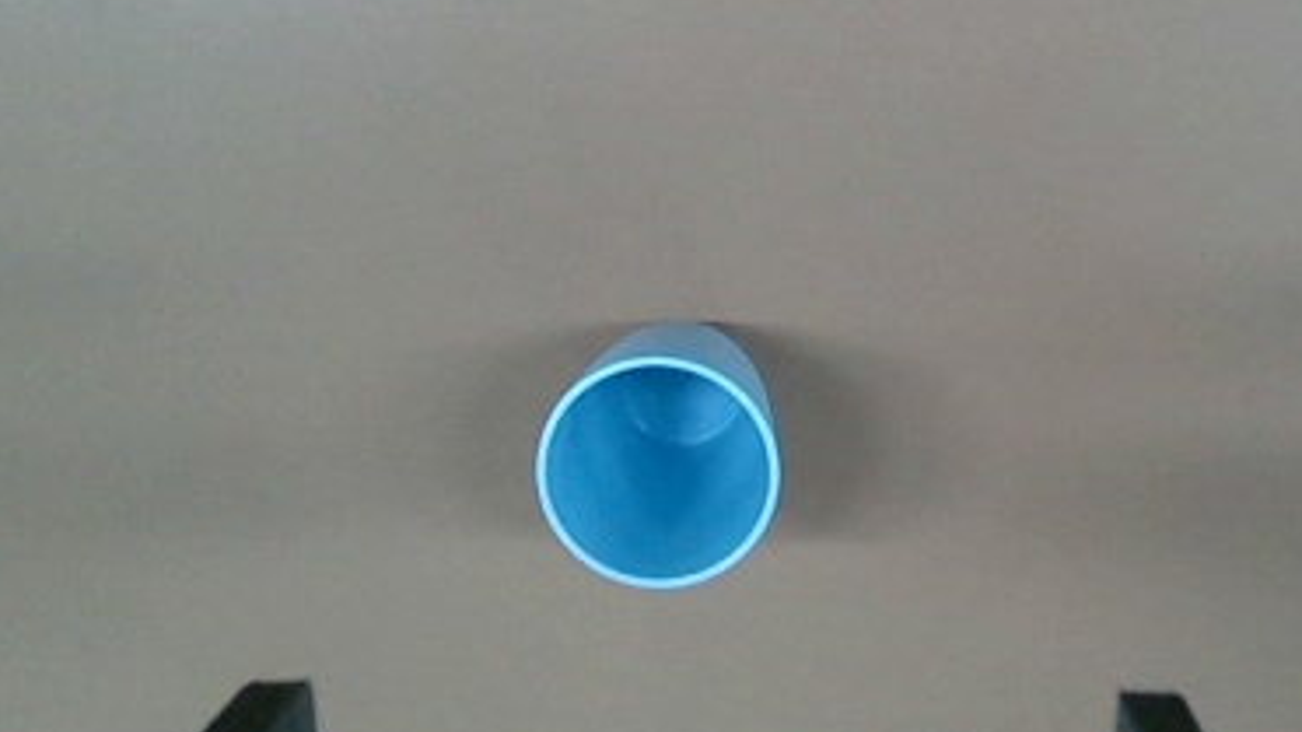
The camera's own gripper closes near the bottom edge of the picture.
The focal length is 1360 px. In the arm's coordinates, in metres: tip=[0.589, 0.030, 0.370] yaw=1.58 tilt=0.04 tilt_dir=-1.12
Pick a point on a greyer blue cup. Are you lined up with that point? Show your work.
Greyer blue cup: at (656, 453)
Going straight down, the gripper lands at: (817, 254)
Gap right in the image ~ -0.064 m
Gap up in the image ~ -0.077 m
Image right, in the arm's axes = (cos(yaw), sin(yaw)) = (cos(1.58), sin(1.58)) = (-0.009, 1.000)
Image up, in the arm's axes = (-sin(yaw), cos(yaw)) = (-1.000, -0.009)
Move = gap right * image right + gap up * image up = -0.064 * (-0.009, 1.000) + (-0.077) * (-1.000, -0.009) = (0.078, -0.063) m
New position = tip + move = (0.589, 0.030) + (0.078, -0.063) = (0.667, -0.033) m
Distance to move = sqrt(0.078**2 + (-0.063)**2) = 0.100 m
Lined up (within 0.02 m)? 0.100 >= 0.02, so no
